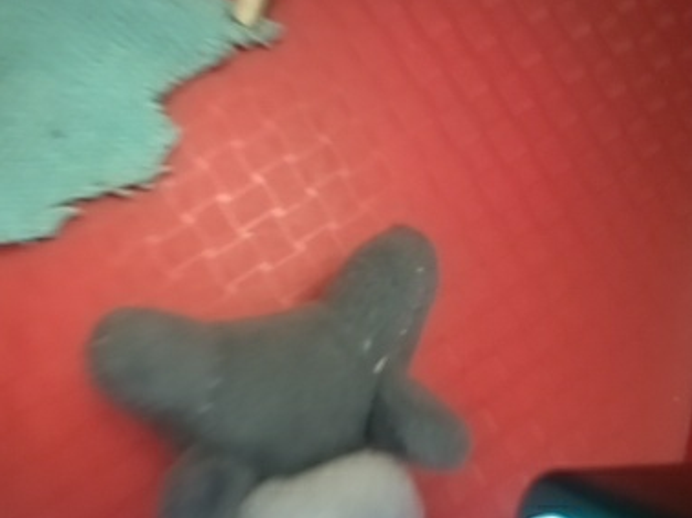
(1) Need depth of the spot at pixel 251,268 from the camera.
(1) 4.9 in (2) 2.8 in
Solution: (1)
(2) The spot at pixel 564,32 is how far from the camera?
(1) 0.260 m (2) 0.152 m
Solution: (2)
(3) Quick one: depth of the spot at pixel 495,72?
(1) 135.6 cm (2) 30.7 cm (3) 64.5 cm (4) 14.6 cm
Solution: (4)
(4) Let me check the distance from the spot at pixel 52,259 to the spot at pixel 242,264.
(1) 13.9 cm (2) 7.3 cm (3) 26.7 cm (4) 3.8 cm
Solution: (4)
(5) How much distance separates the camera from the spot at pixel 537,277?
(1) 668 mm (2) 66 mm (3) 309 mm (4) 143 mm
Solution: (4)
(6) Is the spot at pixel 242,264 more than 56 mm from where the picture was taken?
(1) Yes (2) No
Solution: (1)
